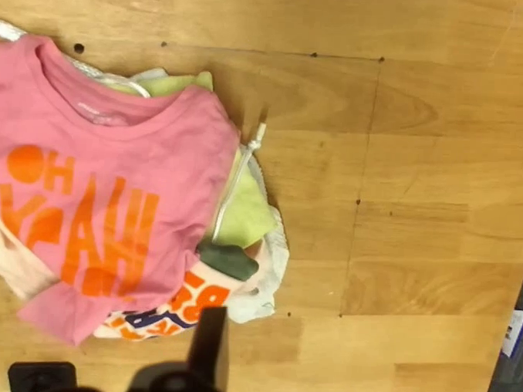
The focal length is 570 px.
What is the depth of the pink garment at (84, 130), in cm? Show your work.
Real span ≈ 26.8 cm
Edge pixels: (40, 36), (165, 302)
Span in the image = √((165 − 40)² + (302 − 36)²) = 294 px
Depth = focal length × real span / span in the image = 570 × 26.8 / 294 = 52.0 cm
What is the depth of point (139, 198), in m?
0.521
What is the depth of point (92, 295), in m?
0.559
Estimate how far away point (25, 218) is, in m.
0.543
